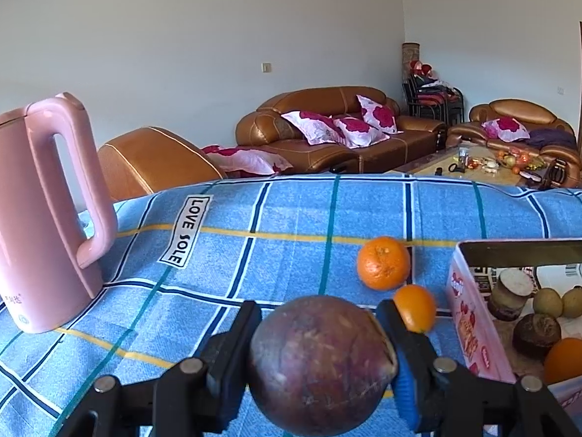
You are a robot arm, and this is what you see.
Prompt: Relative to the photo, should the round dark purple fruit at pixel (322,362) be pushed down or up so it arrives at the orange at pixel (382,259)?
Response: up

Prompt: I need to know whether the orange at pixel (382,259) is too wide for fingers that open to 2 cm. Is it? (yes/no)
Response: yes

Prompt: Does the round dark purple fruit at pixel (322,362) lie farther from the camera than the orange at pixel (382,259), or closer to it?
Response: closer

Prompt: Assuming the camera doesn't move, which way should the orange at pixel (382,259) be pushed sideways so it sits in the horizontal centre of the image?
Response: left

